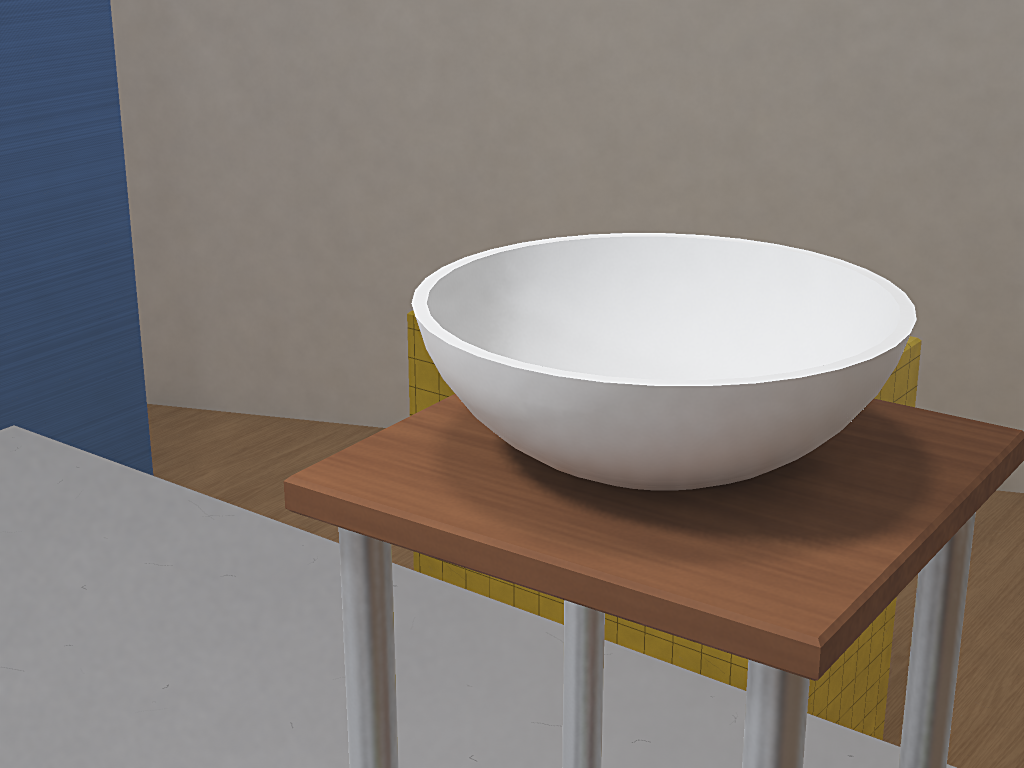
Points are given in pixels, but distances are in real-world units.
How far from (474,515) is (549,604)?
5.668ft

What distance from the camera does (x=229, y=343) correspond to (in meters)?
3.449

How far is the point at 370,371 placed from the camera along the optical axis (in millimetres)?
3382

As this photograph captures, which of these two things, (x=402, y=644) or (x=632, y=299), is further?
(x=402, y=644)

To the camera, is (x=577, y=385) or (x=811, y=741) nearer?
(x=577, y=385)

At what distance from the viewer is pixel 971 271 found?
2972 mm

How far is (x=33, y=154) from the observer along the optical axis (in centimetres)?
203.8

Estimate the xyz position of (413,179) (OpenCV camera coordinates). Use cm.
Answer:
(-20.4, -42.3, 320.2)

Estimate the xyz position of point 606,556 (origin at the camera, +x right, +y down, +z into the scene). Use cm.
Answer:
(1.7, 3.1, 27.7)

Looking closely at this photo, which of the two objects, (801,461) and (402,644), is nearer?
(801,461)

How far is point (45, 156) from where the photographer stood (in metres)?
2.054

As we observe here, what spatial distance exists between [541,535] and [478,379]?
0.102ft

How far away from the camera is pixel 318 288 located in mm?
3345

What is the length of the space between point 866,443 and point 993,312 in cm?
280.0

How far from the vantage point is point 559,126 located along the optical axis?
10.116 ft

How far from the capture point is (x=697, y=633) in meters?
0.263

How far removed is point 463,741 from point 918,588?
439mm
